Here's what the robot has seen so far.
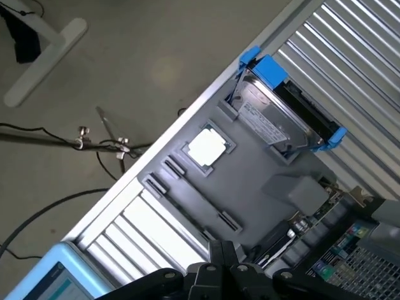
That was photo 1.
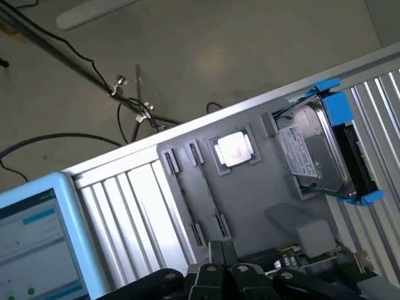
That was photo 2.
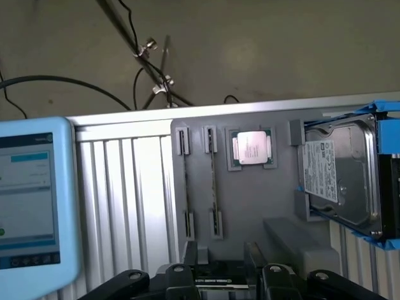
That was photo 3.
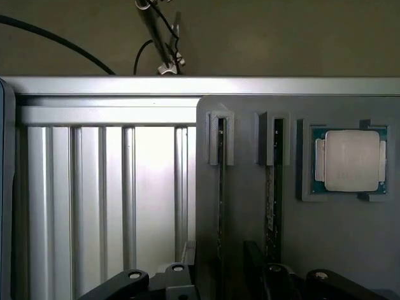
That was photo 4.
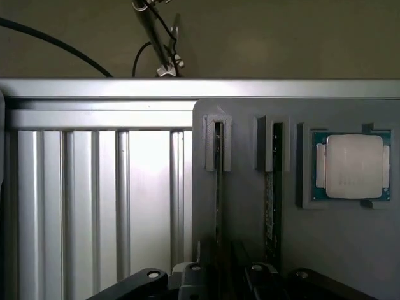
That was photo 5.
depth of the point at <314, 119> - 17.3 cm
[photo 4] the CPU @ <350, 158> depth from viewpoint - 16.8 cm
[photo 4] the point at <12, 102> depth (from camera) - 17.5 cm
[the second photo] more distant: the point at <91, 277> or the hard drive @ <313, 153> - the point at <91, 277>
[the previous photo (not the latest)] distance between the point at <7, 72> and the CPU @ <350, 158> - 131.7 cm
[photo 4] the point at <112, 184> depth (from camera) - 19.3 cm
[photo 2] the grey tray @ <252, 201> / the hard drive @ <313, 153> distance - 13.1 cm
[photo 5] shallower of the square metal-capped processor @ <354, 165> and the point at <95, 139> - the square metal-capped processor @ <354, 165>
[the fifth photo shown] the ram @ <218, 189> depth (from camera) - 16.2 cm
